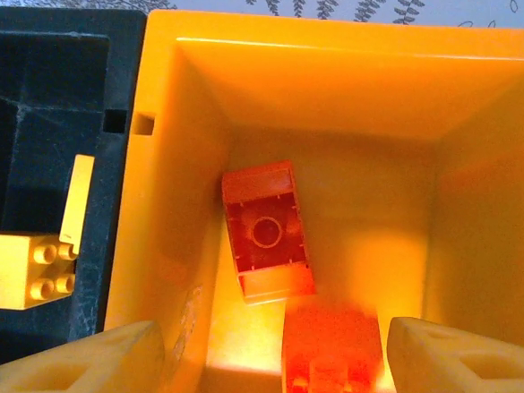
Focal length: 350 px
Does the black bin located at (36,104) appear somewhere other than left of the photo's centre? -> no
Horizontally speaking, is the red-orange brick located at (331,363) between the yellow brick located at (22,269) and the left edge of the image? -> no
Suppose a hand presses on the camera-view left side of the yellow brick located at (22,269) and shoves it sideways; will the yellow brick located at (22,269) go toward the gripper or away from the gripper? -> toward the gripper
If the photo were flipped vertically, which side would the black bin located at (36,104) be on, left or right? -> left
